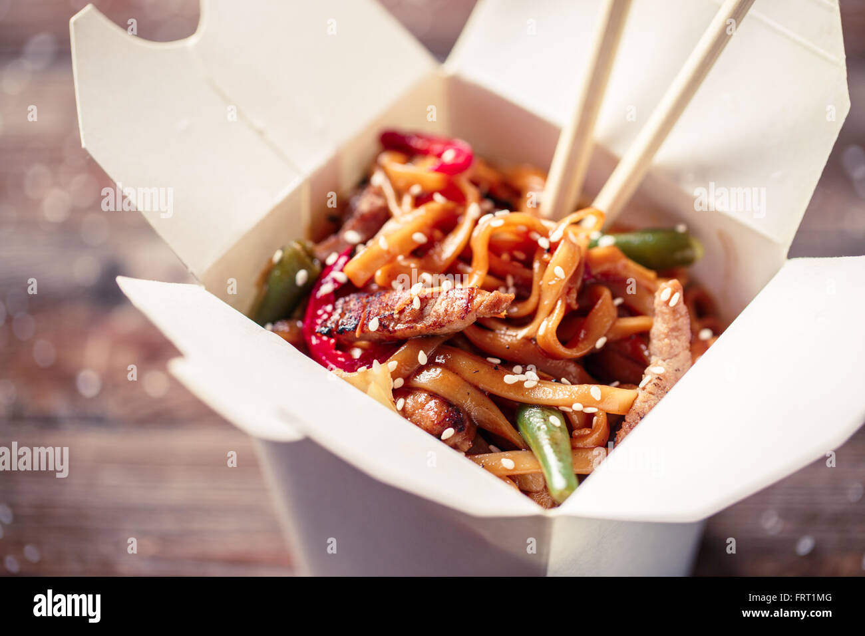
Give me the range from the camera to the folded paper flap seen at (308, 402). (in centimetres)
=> 19.1
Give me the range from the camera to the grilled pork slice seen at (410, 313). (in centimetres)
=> 21.7
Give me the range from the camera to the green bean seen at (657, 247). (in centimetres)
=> 25.0
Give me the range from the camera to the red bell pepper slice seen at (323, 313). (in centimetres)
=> 23.5
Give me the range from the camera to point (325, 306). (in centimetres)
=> 23.6
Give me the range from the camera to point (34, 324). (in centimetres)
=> 33.3
